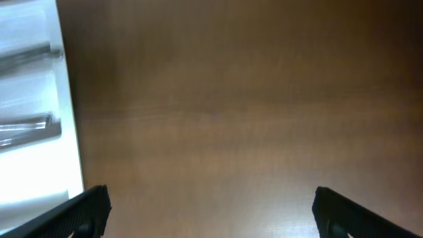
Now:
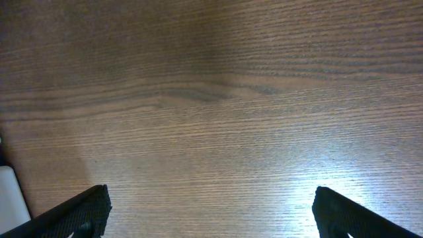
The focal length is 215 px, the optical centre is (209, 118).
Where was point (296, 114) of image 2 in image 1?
[257, 121]
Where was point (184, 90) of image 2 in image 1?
[200, 108]
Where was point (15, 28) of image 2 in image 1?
[105, 71]
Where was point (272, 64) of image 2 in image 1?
[245, 97]
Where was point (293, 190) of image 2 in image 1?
[259, 163]
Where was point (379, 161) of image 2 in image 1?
[299, 146]
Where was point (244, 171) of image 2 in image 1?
[232, 153]
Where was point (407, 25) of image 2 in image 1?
[300, 84]
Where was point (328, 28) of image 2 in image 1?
[268, 83]
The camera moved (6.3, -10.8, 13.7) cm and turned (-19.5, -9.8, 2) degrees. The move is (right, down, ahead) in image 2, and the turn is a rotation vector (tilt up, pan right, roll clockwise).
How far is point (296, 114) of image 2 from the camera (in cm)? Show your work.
In image 1: (257, 121)
Lens distortion: small
Without the rotation = (257, 121) rotated by (19.5, 9.8, -2) degrees = (301, 40)
Shift in y = 40 − 114 = -74 px
Pixels from centre = 40 − 118 = -78 px
Depth = (focal length × move down − pixels from centre × move ahead) / shift = (215 × (-10.8) − (-78) × 13.7) / (-74) = (-2322 − (-1068.6)) / (-74) = -1253.4 / (-74) = 16.9 cm
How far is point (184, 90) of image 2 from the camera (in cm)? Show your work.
In image 1: (200, 108)
Lens distortion: small
Without the rotation = (200, 108) rotated by (19.5, 9.8, -2) degrees = (236, 30)
Shift in y = 30 − 90 = -60 px
Pixels from centre = 30 − 118 = -88 px
Depth = (focal length × move down − pixels from centre × move ahead) / shift = (215 × (-10.8) − (-88) × 13.7) / (-60) = (-2322 − (-1205.6)) / (-60) = -1116.4 / (-60) = 18.6 cm
